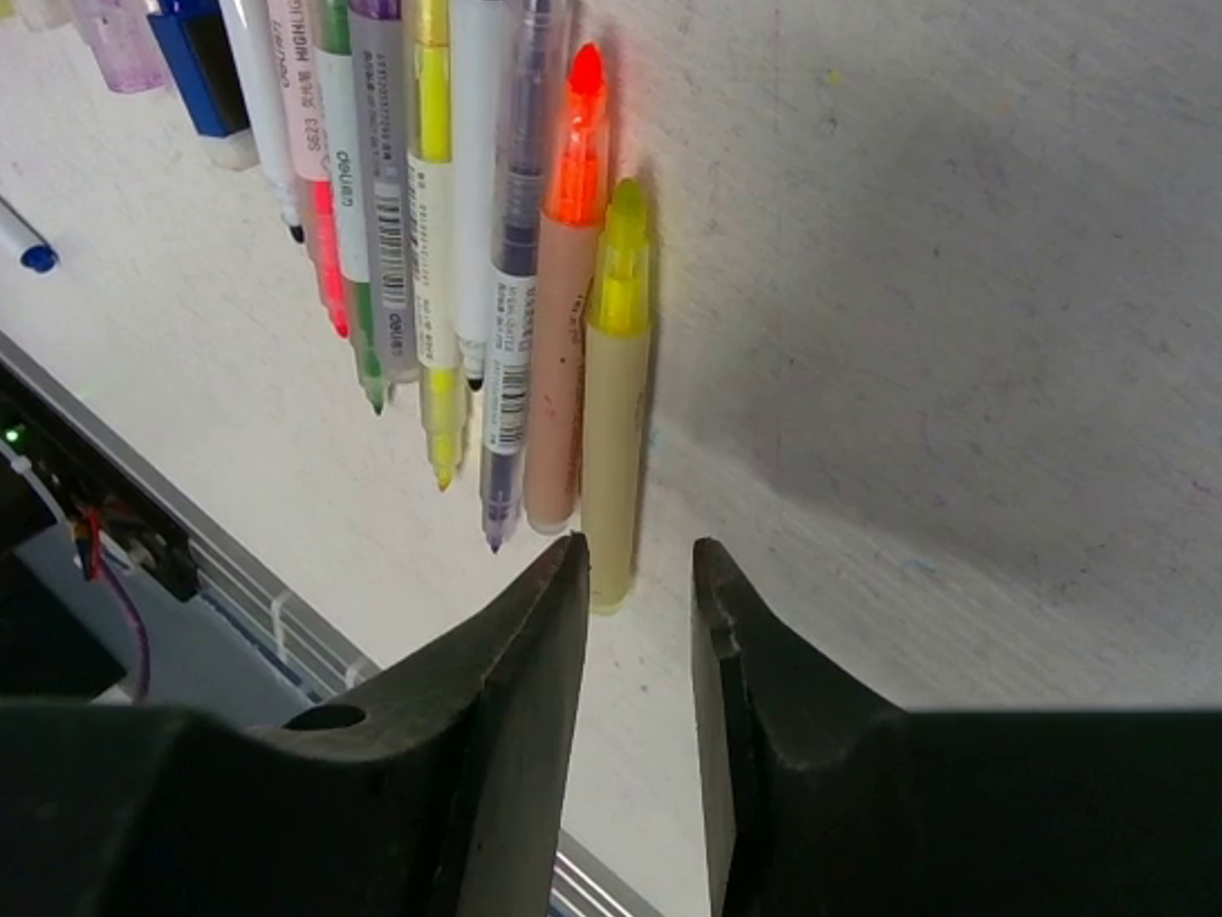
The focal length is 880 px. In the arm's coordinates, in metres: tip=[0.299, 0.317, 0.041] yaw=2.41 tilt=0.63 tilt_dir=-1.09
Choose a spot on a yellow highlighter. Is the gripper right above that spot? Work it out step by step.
Yellow highlighter: at (615, 391)
Going straight down, the gripper lands at: (718, 478)
Gap right in the image ~ -0.016 m
Gap up in the image ~ 0.019 m
Image right, in the arm's axes = (cos(yaw), sin(yaw)) = (cos(2.41), sin(2.41)) = (-0.744, 0.668)
Image up, in the arm's axes = (-sin(yaw), cos(yaw)) = (-0.668, -0.744)
Move = gap right * image right + gap up * image up = -0.016 * (-0.744, 0.668) + 0.019 * (-0.668, -0.744) = (-0.001, -0.025) m
New position = tip + move = (0.299, 0.317) + (-0.001, -0.025) = (0.298, 0.292) m
Length of the move = sqrt((-0.001)**2 + (-0.025)**2) = 0.025 m
Lined up (within 0.02 m)? 0.025 >= 0.02, so no
